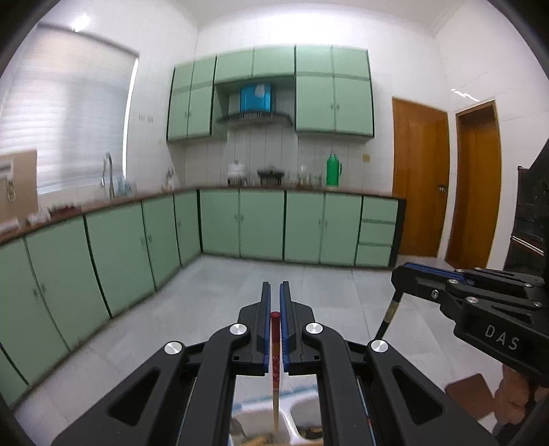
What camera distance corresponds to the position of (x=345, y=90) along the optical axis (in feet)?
5.432

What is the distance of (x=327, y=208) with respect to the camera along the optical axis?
1.936m

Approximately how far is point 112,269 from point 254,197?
1.443 metres

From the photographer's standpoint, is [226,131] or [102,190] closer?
[102,190]

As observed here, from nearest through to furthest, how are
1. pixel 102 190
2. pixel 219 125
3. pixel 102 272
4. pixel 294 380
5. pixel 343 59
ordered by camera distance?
1. pixel 294 380
2. pixel 102 272
3. pixel 102 190
4. pixel 343 59
5. pixel 219 125

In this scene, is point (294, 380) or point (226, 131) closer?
point (294, 380)

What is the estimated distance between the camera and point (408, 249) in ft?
7.827

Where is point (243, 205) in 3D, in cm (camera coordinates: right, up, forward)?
(-31.2, 27.9, 210.6)

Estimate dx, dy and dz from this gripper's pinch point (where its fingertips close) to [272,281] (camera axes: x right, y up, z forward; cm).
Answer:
(-1.1, -39.4, 171.0)

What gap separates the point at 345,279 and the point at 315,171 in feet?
4.213

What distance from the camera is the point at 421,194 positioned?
7.110ft

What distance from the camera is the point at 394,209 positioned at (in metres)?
1.793

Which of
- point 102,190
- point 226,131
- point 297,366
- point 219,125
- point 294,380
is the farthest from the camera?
point 226,131

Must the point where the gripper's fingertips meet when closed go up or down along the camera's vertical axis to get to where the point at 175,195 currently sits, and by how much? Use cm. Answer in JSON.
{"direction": "up", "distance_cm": 38.1}

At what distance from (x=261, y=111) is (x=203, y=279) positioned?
1.729 m

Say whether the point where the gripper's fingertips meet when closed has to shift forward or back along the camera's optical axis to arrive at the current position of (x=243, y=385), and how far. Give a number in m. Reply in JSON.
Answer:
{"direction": "forward", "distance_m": 0.666}

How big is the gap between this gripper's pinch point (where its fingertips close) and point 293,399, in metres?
0.217

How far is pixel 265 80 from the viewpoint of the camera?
73.16 inches

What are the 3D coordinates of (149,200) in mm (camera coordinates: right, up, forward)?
(-961, 253, 1409)

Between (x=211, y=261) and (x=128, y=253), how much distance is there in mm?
1065

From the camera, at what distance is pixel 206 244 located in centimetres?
232.9

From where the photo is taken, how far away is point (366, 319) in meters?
1.289

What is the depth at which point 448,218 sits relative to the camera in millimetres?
2117

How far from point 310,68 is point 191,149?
6.122 ft

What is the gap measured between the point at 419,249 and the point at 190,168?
10.956 ft

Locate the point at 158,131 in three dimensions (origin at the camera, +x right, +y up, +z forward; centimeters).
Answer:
(-137.2, 120.4, 200.5)

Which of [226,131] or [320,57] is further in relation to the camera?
[226,131]
